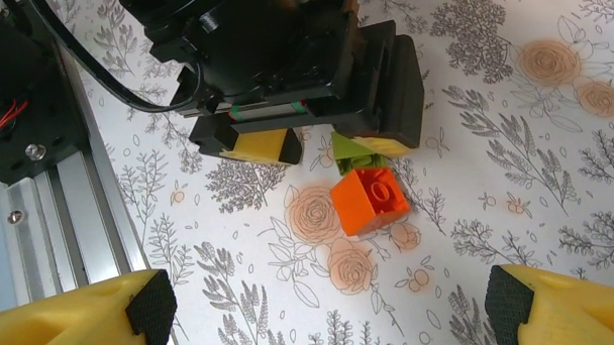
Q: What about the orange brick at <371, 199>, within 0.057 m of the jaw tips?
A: No.
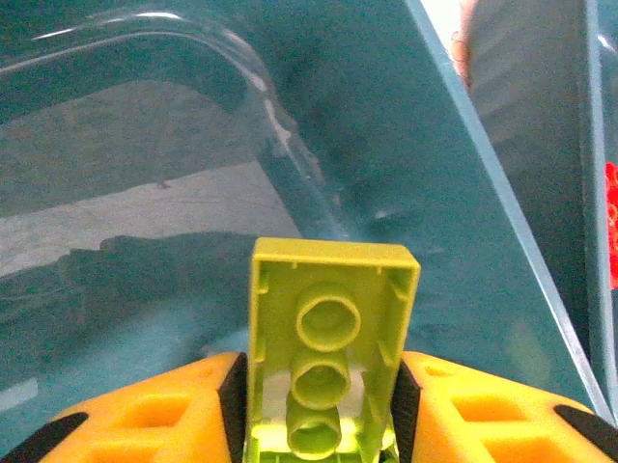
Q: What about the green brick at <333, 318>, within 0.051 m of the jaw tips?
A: Yes.
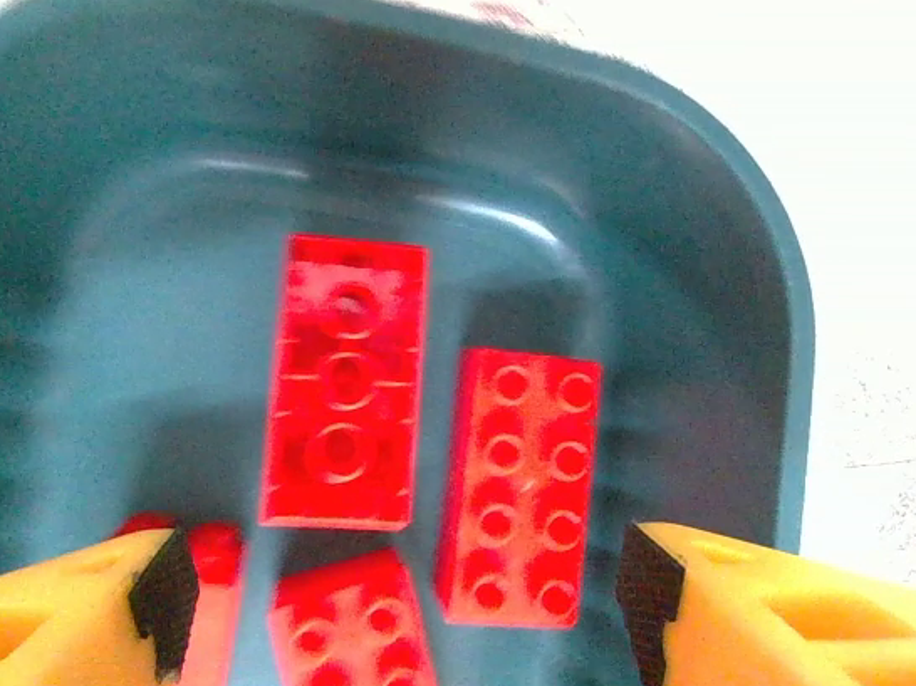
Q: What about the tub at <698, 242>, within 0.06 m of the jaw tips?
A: No.
